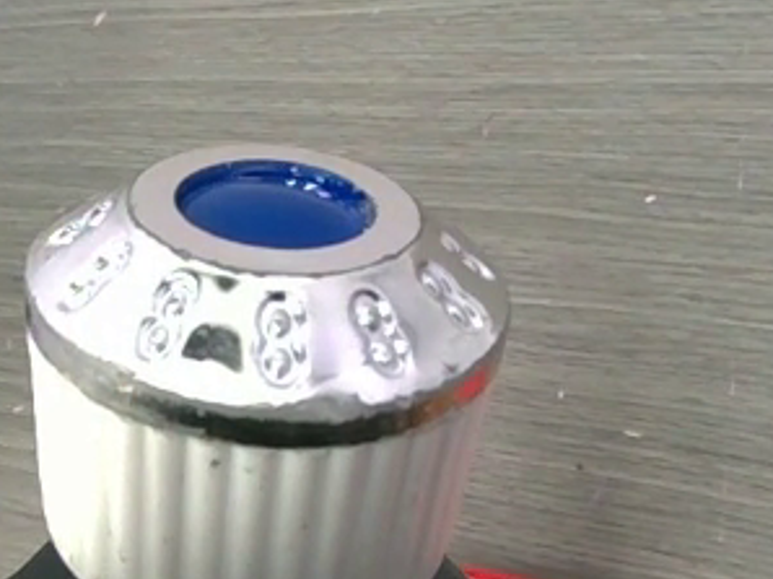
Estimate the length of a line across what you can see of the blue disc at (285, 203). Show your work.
Actual span ≈ 1.7 cm
Edges: (177, 203), (374, 203)
Span in pixels = 374 - 177 = 197 px
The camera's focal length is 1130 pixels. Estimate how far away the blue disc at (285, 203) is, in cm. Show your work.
Distance from the camera = focal length × actual span / span in pixels = 1130 × 1.7 / 197 = 9.8 cm
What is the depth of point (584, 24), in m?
0.322
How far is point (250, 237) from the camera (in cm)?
9.2
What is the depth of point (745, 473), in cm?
27.5
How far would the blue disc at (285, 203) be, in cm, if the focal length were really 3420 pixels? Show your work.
Distance from the camera = focal length × actual span / span in pixels = 3420 × 1.7 / 197 = 29.5 cm
